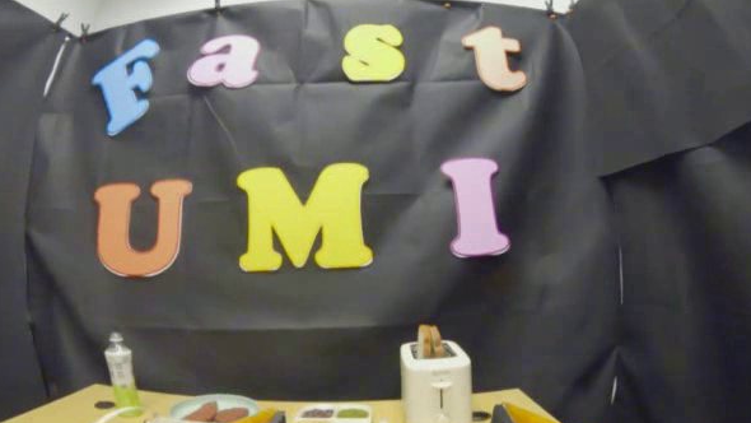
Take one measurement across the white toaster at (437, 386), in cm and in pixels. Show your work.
Real span ~ 12.2 cm
Opposite edges: (401, 389), (470, 385)
Span in pixels = sqrt((470 - 401)**2 + (389 - 385)**2) = 69 px
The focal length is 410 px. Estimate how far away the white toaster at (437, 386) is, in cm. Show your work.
Distance = focal length * real span / span in pixels = 410 * 12.2 / 69 = 72.5 cm
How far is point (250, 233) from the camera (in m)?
1.025
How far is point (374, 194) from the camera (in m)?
1.063
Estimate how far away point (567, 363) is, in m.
1.012
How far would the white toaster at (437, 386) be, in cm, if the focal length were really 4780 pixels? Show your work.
Distance = focal length * real span / span in pixels = 4780 * 12.2 / 69 = 845.2 cm
